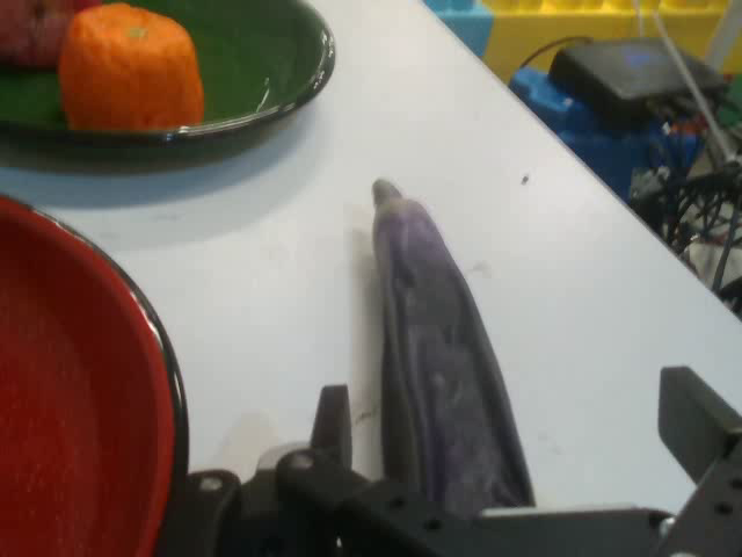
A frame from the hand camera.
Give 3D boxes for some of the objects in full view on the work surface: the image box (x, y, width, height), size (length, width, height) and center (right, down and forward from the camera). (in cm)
1. purple eggplant: [373, 180, 161, 338], [15.4, 3.8, 3.4], [1.7, 2.1, 26.3] cm

